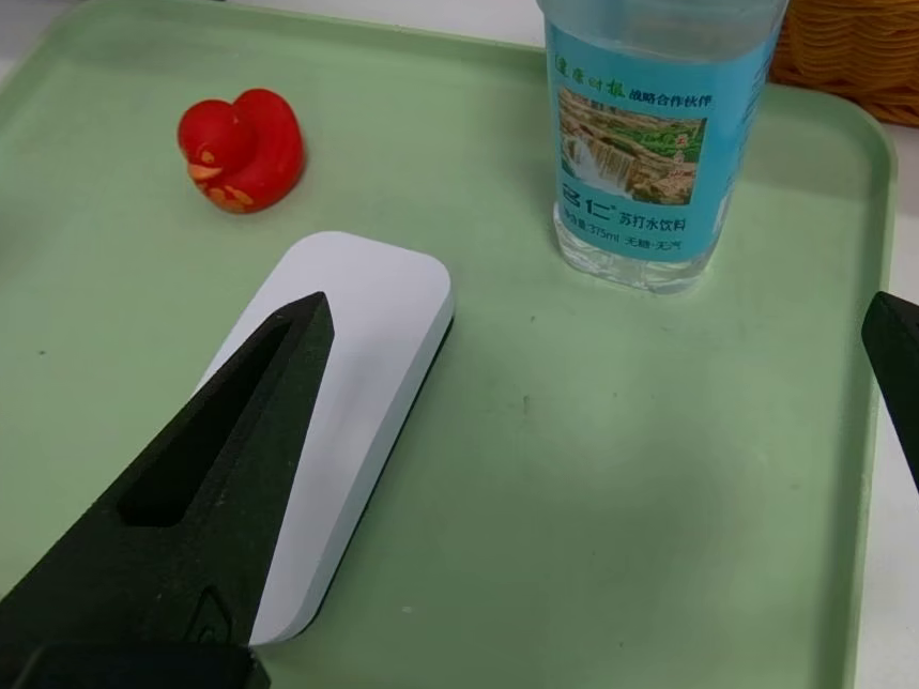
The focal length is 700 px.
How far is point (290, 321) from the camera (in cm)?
10.8
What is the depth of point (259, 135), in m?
0.269
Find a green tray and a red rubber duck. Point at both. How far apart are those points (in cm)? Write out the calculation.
Green tray: at (602, 559), depth ≈ 21.2 cm
Red rubber duck: at (242, 144), depth ≈ 25.7 cm
Gap in the image plane ≈ 19.1 cm
Depth gap = 25.7 − 21.2 = 4.5 cm
Total distance = √(gap in the image plane² + depth gap²) = √(19.1² + 4.5²) = 19.6 cm
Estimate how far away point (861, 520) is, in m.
0.207
